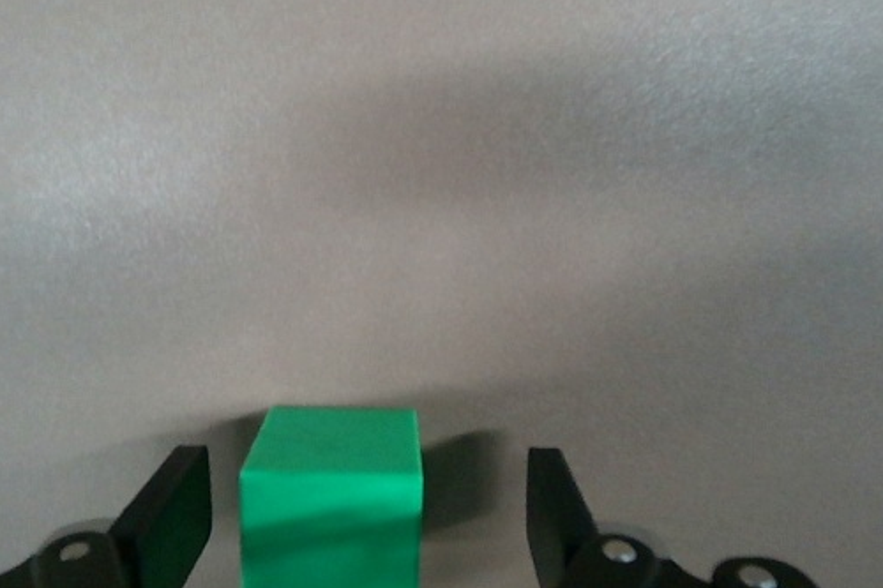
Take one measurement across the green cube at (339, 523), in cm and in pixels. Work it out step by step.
True size ≈ 3.6 cm
Edge pixels: (241, 523), (421, 523)
Size in pixels = 421 - 241 = 180 px
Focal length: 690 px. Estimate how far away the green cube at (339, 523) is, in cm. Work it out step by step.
Distance = focal length · true size / size in pixels = 690 · 3.6 / 180 = 13.8 cm
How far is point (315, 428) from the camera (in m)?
0.157
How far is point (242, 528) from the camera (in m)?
0.137
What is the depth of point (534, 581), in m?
0.175
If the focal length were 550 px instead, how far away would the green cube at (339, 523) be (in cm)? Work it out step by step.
Distance = focal length · true size / size in pixels = 550 · 3.6 / 180 = 11.0 cm
